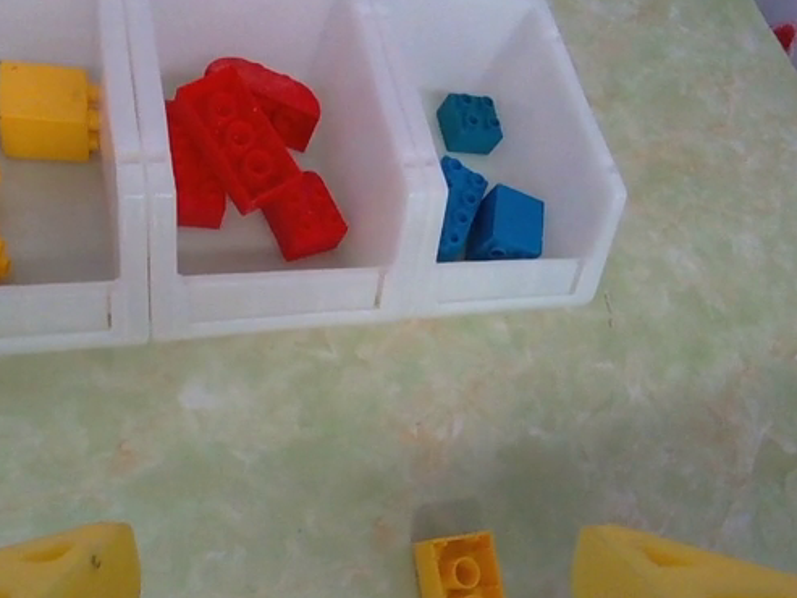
Query: If this image were shown on a transparent display and viewed from its front, is the yellow lego @ (456, 568) to the right or left of the yellow-orange lego @ (47, 104)?
a. right
b. left
Result: a
Query: If you packed items into a bag while scanning the picture left to right, would the yellow-orange lego @ (47, 104) go in after the yellow lego @ (456, 568)?
a. no
b. yes
Result: a
